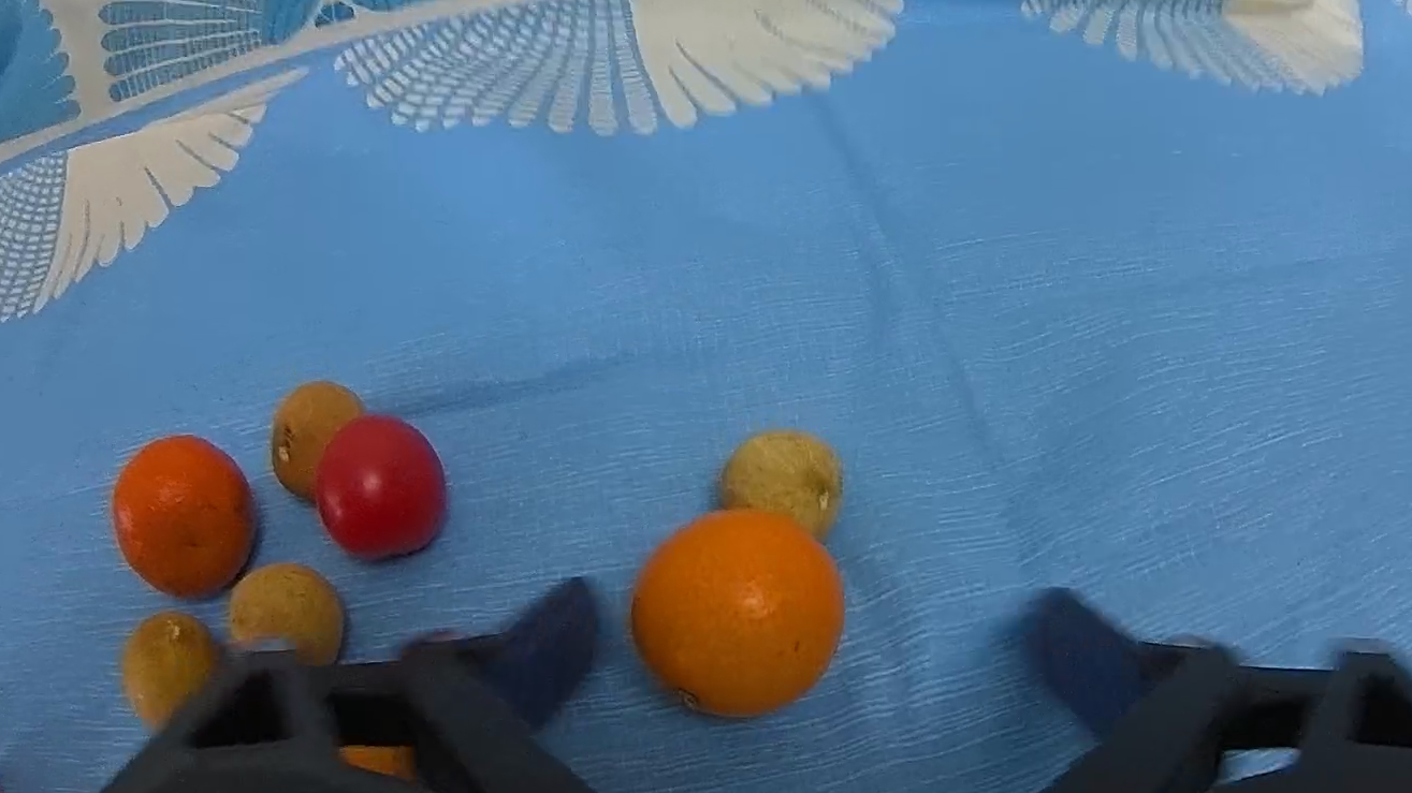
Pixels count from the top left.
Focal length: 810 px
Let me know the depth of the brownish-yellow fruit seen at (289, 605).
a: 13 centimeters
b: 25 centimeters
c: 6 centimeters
a

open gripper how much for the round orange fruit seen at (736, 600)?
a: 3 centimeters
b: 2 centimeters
a

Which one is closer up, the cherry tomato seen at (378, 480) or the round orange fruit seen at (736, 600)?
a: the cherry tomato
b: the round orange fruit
b

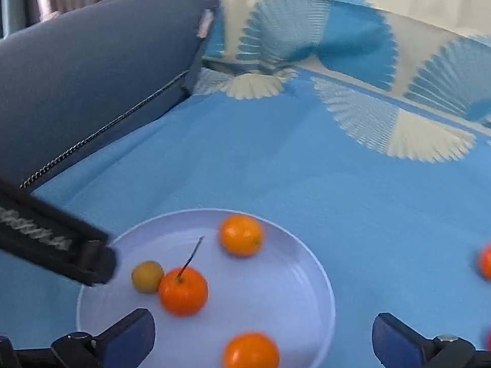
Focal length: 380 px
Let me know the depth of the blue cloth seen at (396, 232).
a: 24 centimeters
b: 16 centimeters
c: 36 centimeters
c

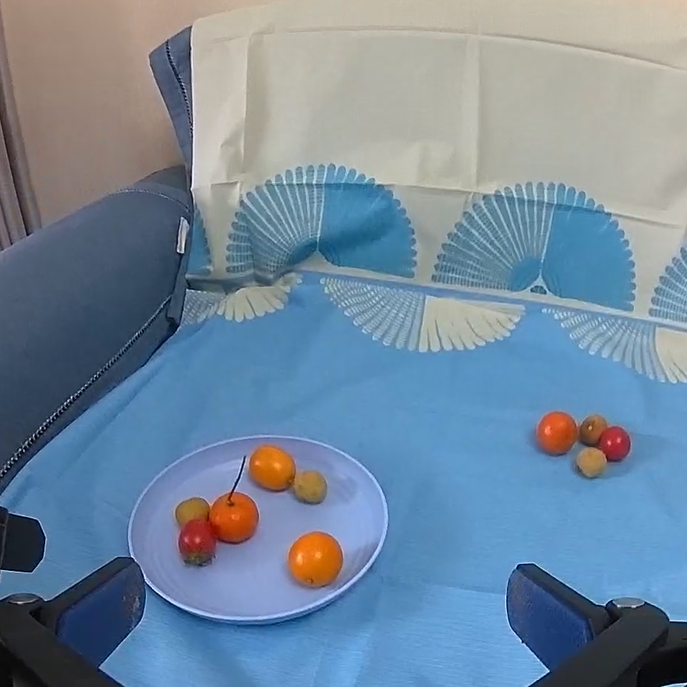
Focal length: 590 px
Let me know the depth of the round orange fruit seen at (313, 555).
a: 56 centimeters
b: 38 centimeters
b

